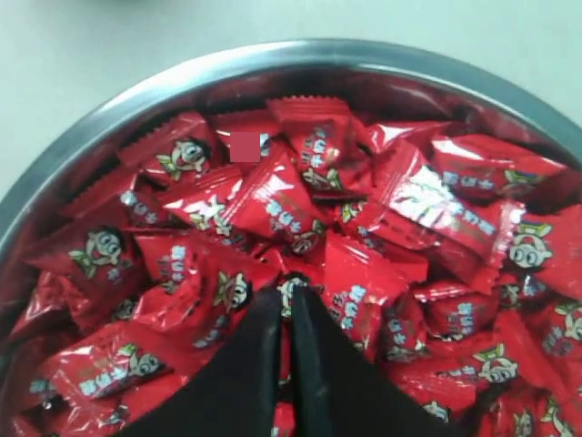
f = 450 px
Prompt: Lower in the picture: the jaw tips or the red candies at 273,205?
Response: the jaw tips

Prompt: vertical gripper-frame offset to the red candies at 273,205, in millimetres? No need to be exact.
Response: up: 19

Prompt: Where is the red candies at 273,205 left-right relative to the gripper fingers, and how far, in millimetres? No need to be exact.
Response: left: 4

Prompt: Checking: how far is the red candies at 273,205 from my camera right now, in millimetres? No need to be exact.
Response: 147

